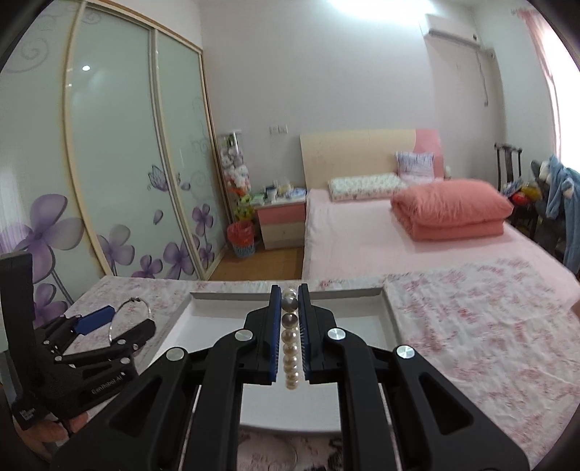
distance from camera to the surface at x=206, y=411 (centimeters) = 4.0
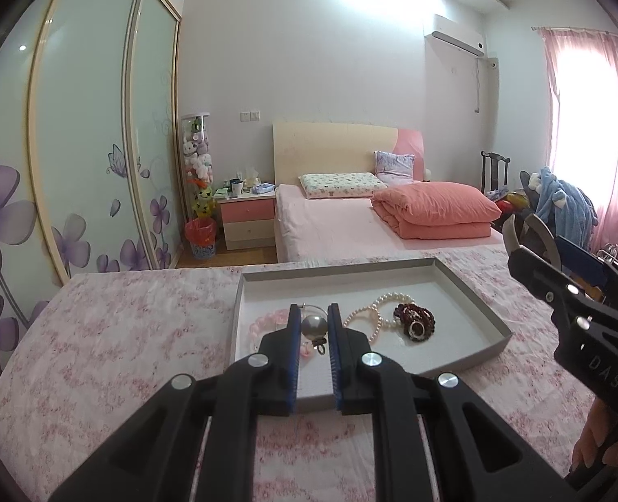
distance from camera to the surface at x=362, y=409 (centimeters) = 6.6
